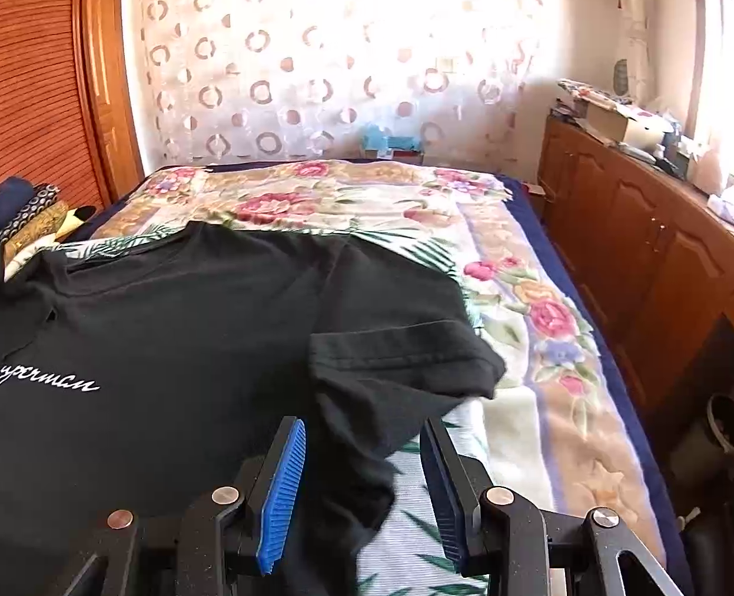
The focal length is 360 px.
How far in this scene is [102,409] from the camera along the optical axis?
0.191 metres

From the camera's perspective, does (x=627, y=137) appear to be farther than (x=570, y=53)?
No

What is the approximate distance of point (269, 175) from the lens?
1.255 m

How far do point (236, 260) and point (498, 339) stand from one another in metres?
0.466

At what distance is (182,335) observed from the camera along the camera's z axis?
246 mm

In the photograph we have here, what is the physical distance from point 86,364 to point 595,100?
5.859 feet

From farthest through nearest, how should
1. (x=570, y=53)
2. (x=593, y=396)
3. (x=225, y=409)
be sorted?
1. (x=570, y=53)
2. (x=593, y=396)
3. (x=225, y=409)

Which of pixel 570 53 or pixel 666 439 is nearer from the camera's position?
pixel 666 439

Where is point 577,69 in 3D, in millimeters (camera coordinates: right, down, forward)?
(1143, -1296, 1472)

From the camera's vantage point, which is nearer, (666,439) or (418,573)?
(418,573)

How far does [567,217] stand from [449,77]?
0.925 metres

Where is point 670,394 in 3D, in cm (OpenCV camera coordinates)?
(97.0, 27.5, 83.6)

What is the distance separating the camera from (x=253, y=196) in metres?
1.101

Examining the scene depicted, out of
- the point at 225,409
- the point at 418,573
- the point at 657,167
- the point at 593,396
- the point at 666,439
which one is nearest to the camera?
the point at 418,573

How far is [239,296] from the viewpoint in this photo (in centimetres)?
27.9

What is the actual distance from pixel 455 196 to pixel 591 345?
691 mm

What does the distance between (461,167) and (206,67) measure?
60.80 inches

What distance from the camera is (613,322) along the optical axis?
1192mm

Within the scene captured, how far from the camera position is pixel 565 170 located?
153.3 centimetres

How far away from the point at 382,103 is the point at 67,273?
1.814 metres

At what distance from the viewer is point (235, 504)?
2.60 inches

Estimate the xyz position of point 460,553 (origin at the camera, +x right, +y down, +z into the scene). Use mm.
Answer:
(19, 51, 59)

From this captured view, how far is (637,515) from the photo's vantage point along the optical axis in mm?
315
